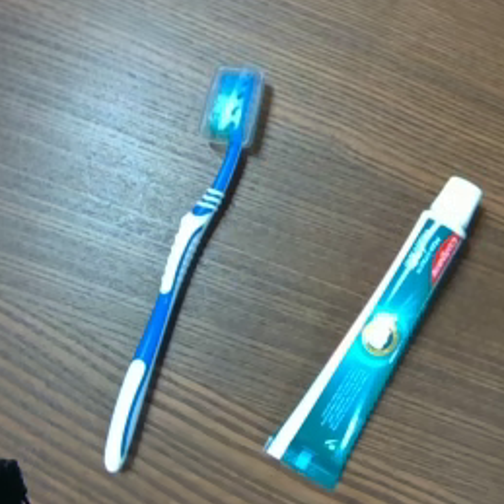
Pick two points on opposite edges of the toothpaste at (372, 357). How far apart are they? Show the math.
Actual size: about 14.2 cm
Opposite edges: (298, 469), (481, 194)
Size in pixels = sqrt((481 - 298)^2 + (469 - 194)^2) = 330 px
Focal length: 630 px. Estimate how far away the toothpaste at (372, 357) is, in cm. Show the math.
Depth = focal length * actual size / size in pixels = 630 * 14.2 / 330 = 27.1 cm
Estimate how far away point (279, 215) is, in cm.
28.8
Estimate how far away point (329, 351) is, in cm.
28.1
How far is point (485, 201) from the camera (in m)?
0.289
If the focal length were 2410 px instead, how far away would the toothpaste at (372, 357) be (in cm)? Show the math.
Depth = focal length * actual size / size in pixels = 2410 * 14.2 / 330 = 103.7 cm
